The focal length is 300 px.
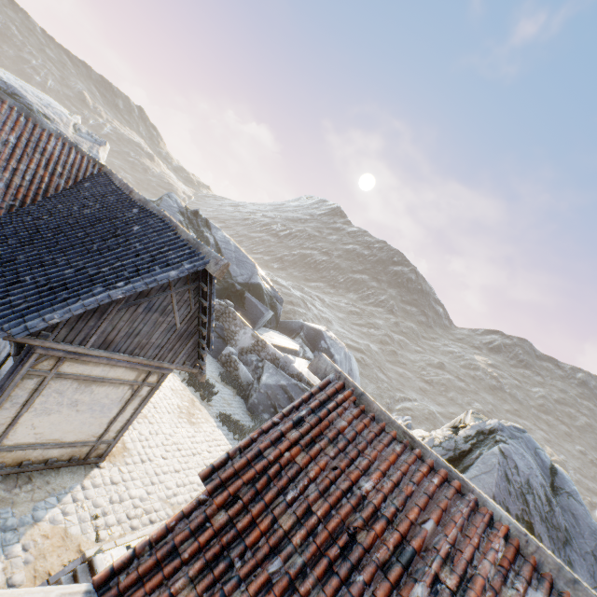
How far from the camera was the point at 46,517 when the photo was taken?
5.88m

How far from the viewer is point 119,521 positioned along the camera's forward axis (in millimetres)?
6719

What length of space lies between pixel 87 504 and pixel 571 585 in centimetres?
844

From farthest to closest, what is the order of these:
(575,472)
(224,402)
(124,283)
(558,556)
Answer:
(575,472)
(224,402)
(558,556)
(124,283)

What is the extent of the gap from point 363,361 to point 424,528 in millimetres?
46727

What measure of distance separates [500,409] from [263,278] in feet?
205

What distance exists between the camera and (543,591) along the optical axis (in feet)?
10.4

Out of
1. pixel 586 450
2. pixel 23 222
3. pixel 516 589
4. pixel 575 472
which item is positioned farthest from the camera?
pixel 586 450

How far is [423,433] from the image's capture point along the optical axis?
12.0 meters

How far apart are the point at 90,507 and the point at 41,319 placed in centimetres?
467

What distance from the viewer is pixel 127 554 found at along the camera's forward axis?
3.12 metres

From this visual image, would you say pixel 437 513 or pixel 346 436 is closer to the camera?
pixel 437 513

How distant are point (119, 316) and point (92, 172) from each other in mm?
6841

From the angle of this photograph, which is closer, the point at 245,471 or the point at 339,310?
the point at 245,471

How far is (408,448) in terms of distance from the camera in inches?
167

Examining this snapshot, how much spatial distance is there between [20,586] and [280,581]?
4.94 m

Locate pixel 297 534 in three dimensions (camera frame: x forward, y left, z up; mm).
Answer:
(3412, 16, -2692)

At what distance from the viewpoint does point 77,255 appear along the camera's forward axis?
6246 millimetres

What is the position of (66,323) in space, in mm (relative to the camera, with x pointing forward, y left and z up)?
(5422, 4210, -449)

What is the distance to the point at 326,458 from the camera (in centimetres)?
404

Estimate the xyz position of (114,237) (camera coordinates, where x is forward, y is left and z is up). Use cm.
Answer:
(687, 424, 141)

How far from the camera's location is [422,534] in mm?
3443

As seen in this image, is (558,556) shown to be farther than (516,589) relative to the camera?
Yes
